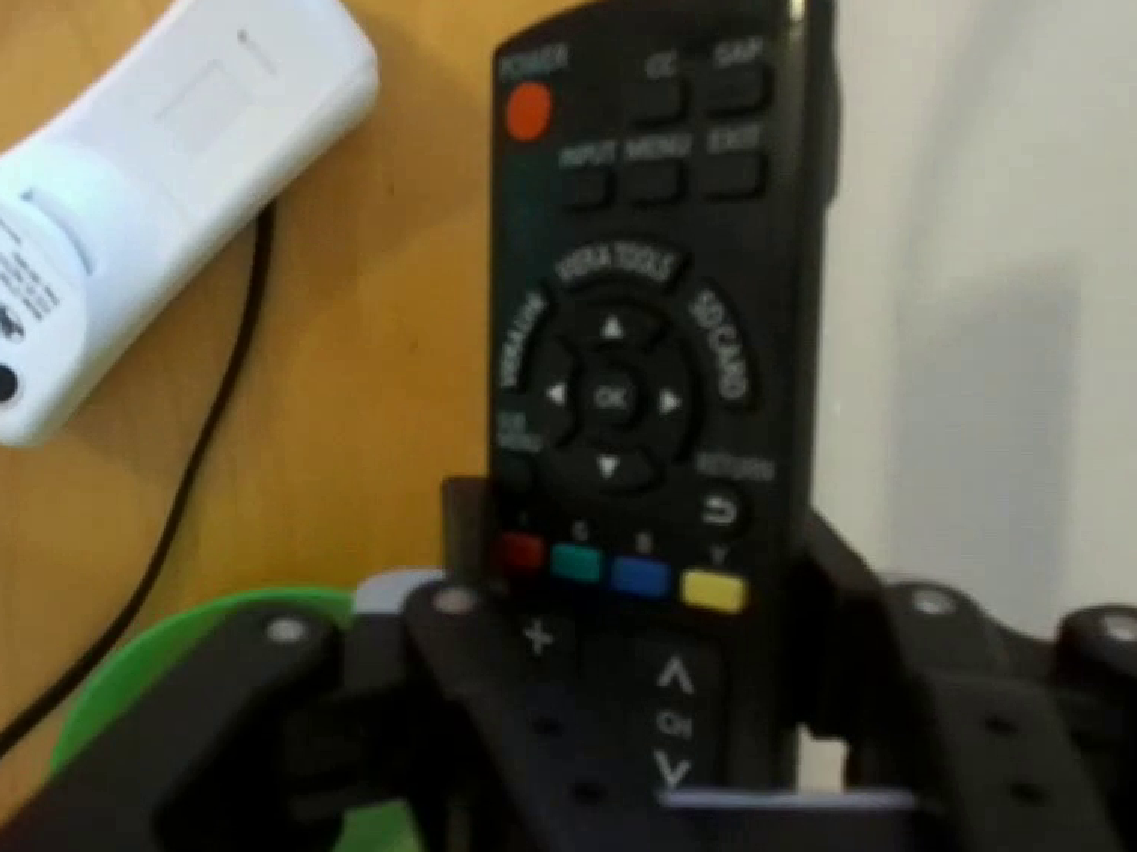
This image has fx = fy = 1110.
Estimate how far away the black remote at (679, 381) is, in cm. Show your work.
True span ≈ 4.4 cm
Edges: (490, 379), (814, 384)
Span in pixels = √((814 − 490)² + (384 − 379)²) = 324 px
Distance from the camera = focal length × true span ÷ span in pixels = 1110 × 4.4 ÷ 324 = 15.1 cm
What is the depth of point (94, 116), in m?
0.261
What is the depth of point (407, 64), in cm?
29.0
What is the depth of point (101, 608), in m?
0.308
